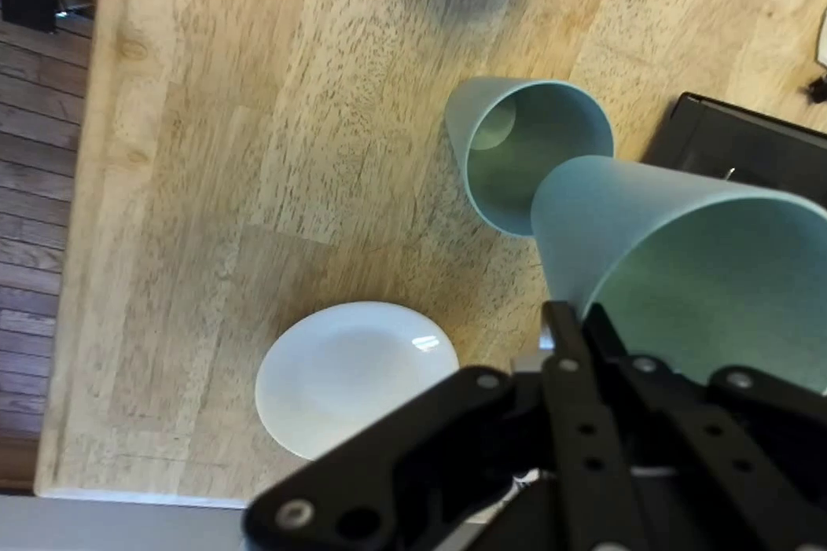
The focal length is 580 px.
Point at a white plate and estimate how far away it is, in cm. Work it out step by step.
Location: (364, 353)
Edge pixels: (260, 419), (424, 316)
Apparent span = sqrt((424 - 260)^2 + (419 - 316)^2) = 194 px
Physical span: about 16.2 cm
Distance = focal length * physical span / apparent span = 580 * 16.2 / 194 = 48.4 cm
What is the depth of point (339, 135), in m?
0.409
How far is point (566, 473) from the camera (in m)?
0.087
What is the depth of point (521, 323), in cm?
52.9
